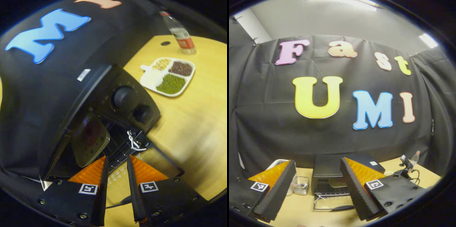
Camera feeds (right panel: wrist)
### what is distance of pixel <303, 188> to the camera
[centimetres]
32.1 centimeters

### Tell me how far into the scene pixel <387, 146> sits, measured from the camera. [centimetres]
75.2 centimeters

### What's the z-distance of pixel <358, 130> from the camera? [centimetres]
70.0 centimeters

### Need depth of pixel <291, 115> from the camera. [centimetres]
59.6 centimeters

### Give me the range from the camera to pixel <270, 79>. [centimetres]
57.7 centimeters

